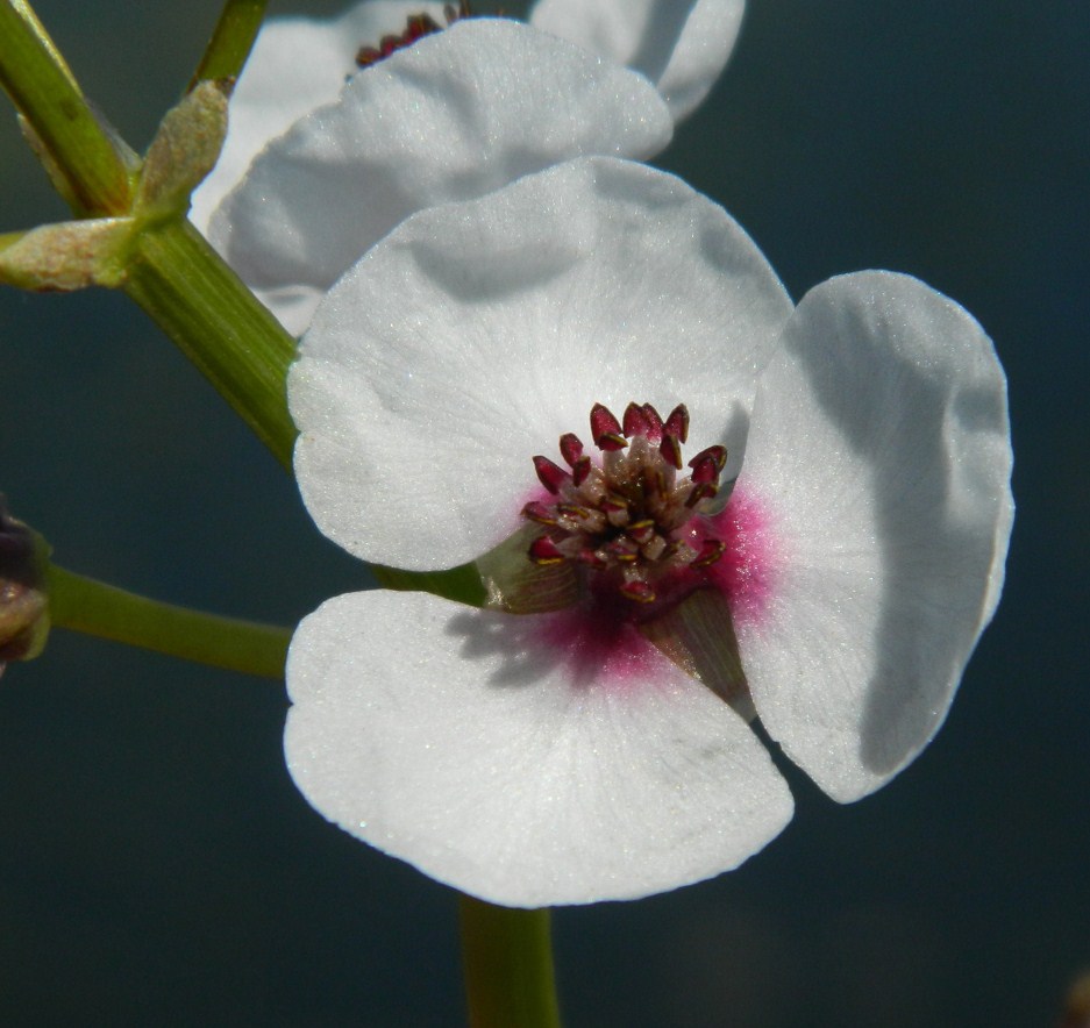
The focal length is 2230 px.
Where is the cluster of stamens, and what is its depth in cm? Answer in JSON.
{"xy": [629, 501], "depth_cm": 6.7}
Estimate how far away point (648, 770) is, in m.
0.062
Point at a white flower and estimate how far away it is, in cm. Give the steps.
Position in the image: (605, 670)
Edges: (326, 815), (913, 280)
Span in pixels = √((913 - 326)² + (815 - 280)²) = 794 px
True span ≈ 2.2 cm
Depth = focal length × true span / span in pixels = 2230 × 2.2 / 794 = 6.2 cm
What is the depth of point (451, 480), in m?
0.064
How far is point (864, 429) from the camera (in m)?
0.063
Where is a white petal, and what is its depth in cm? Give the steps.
Position in the image: (874, 523)
Edges: (850, 798), (897, 277)
Span in pixels = √((897 - 850)² + (798 - 277)²) = 523 px
True span ≈ 1.5 cm
Depth = focal length × true span / span in pixels = 2230 × 1.5 / 523 = 6.4 cm
